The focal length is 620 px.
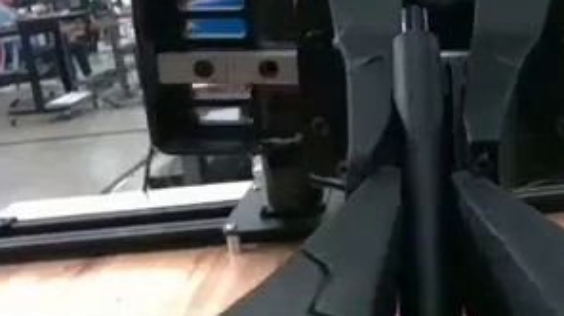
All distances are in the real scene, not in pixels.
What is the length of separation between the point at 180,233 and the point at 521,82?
1.704ft

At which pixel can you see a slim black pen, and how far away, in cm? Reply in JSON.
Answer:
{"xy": [427, 227], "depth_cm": 9.7}

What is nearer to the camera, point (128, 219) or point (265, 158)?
point (265, 158)

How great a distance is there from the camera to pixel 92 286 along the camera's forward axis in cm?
59.3

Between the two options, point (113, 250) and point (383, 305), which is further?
point (113, 250)

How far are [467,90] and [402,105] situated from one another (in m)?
0.047

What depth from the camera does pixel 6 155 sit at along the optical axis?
4333 mm

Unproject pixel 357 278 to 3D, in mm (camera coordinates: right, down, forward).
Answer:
(8, 13, 68)

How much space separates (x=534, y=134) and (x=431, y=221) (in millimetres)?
72

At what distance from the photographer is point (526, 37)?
5.83 inches

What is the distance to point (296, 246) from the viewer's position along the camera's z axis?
59.4cm

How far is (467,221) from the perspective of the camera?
9.1cm

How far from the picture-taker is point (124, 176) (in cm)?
353.4

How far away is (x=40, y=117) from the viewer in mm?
5310

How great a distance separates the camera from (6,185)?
3701mm

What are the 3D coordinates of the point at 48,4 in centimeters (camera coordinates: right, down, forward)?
(-187.2, -126.0, 526.3)

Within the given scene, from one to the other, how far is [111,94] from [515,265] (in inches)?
225.92
